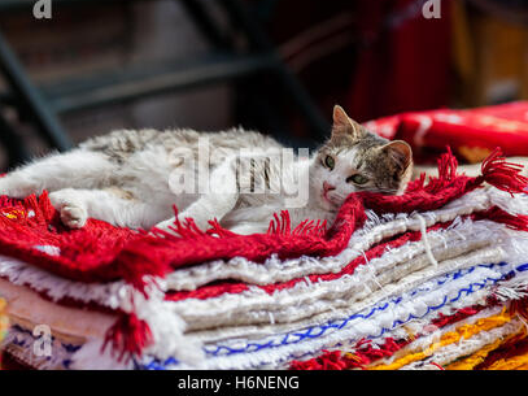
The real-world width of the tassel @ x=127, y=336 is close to 35 millimetres.
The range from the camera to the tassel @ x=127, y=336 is 735 millimetres.
